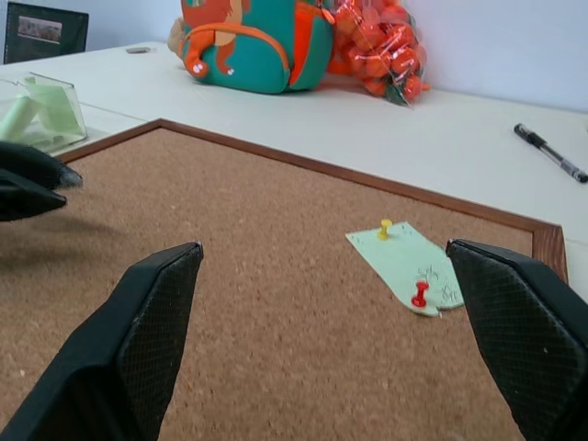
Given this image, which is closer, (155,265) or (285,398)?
(155,265)

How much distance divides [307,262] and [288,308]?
0.04m

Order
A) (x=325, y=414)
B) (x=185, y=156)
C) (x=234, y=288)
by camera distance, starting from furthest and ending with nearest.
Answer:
(x=185, y=156) > (x=234, y=288) > (x=325, y=414)

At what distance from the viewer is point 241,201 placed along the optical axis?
26.6cm

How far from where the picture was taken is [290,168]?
0.31 metres

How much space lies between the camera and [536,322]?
0.222ft

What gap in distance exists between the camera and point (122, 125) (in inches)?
15.82

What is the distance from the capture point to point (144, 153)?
32.7cm

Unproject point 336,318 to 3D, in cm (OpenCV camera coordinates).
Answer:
(2.3, 4.8, 17.9)

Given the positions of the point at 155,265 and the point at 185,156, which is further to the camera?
the point at 185,156

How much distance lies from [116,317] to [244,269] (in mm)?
141

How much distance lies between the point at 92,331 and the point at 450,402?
0.14 meters

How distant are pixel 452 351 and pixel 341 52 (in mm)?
472

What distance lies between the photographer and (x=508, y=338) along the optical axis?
0.08 metres

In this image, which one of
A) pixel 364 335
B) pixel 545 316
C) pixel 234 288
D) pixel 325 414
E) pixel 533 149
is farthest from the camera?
pixel 533 149

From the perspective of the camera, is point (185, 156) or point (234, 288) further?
point (185, 156)

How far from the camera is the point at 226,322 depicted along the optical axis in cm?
17.5

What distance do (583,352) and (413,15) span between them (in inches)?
24.49

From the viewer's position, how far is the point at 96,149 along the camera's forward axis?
0.33 meters

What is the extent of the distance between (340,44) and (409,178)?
0.28 metres

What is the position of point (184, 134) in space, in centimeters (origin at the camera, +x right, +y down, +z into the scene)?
(-10.8, -8.9, 37.0)

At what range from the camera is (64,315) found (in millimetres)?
173

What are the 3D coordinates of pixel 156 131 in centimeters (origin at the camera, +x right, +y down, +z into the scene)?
(-13.8, -9.3, 37.4)
